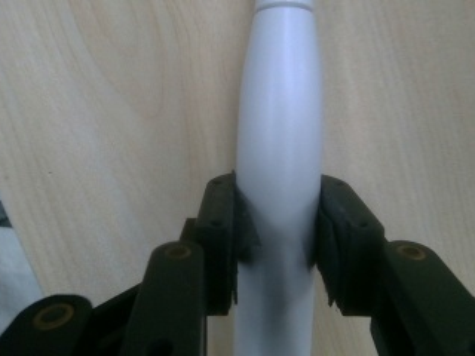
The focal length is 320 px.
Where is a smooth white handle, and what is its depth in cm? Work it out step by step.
Position in the image: (279, 149)
Endpoints: (236, 177), (319, 178)
Apparent span = sqrt((319 - 236)^2 + (178 - 177)^2) = 83 px
Actual span: about 2.3 cm
Distance from the camera = focal length * actual span / apparent span = 320 * 2.3 / 83 = 8.9 cm
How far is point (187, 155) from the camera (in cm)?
11.4
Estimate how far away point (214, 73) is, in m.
0.109
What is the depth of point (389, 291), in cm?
6.3
